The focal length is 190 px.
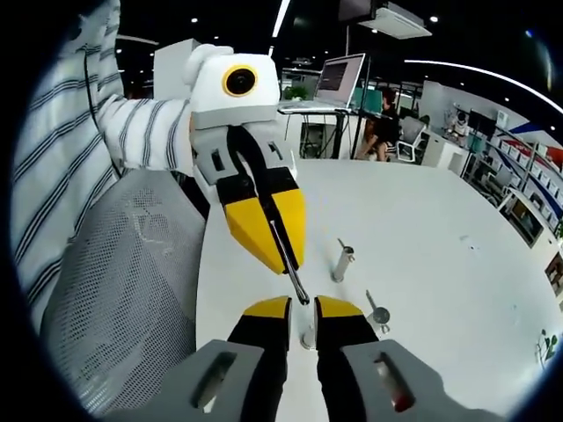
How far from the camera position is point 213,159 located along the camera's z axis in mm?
122

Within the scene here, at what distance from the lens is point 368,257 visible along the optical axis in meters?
0.290

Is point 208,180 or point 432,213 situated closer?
point 208,180

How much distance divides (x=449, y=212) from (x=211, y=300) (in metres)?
0.630

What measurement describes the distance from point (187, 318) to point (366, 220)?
0.370 meters

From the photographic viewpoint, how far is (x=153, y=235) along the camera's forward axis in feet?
0.708

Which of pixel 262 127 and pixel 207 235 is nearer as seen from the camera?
pixel 262 127

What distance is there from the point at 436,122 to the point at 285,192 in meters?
5.685

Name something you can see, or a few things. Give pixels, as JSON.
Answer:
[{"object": "thin cotter pin", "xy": [295, 273]}]

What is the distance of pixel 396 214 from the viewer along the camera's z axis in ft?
1.288

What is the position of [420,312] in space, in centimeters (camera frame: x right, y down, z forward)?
(18.9, 14.5, 20.1)

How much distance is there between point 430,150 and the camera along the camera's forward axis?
252.3 cm

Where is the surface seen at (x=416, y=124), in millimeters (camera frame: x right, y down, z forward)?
(1625, -1198, 1860)

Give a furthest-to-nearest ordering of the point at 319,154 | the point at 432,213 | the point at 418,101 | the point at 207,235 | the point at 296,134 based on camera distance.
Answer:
the point at 418,101 → the point at 319,154 → the point at 296,134 → the point at 432,213 → the point at 207,235

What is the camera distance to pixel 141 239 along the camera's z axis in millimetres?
191

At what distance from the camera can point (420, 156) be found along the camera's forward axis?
275.6 centimetres

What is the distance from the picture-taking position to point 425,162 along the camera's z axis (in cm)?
268.1

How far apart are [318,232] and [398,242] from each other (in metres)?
0.161
